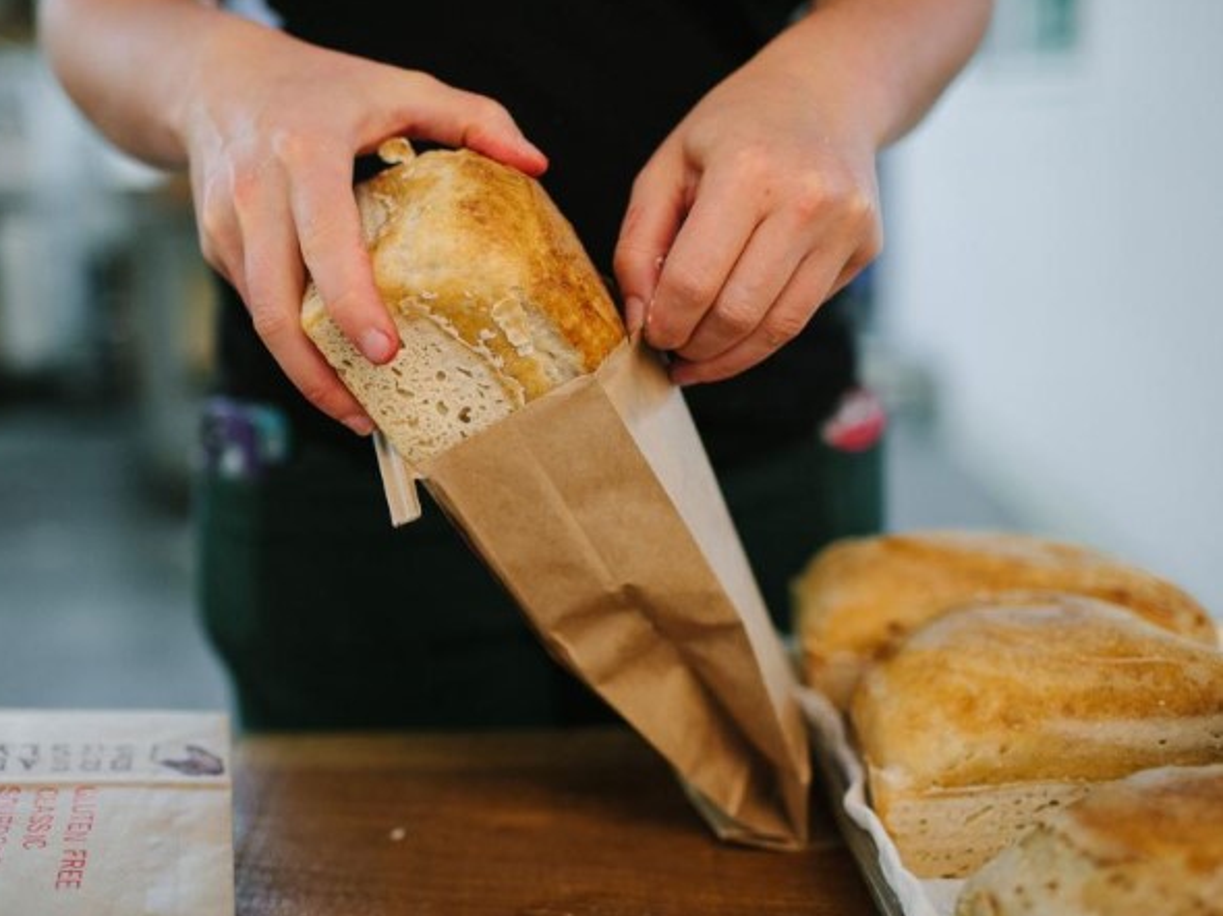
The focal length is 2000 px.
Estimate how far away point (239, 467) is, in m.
1.165
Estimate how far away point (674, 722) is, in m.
0.919
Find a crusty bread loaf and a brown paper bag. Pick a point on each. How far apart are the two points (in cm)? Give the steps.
Crusty bread loaf: pixel (944, 579), depth: about 102.3 cm
Brown paper bag: pixel (641, 585), depth: about 86.9 cm
Gap in the image plane: about 16.6 cm
Depth gap = 102.3 - 86.9 = 15.4 cm
Total distance = sqrt(gap in the image plane^2 + depth gap^2) = sqrt(16.6^2 + 15.4^2) = 22.6 cm
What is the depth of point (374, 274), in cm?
81.3
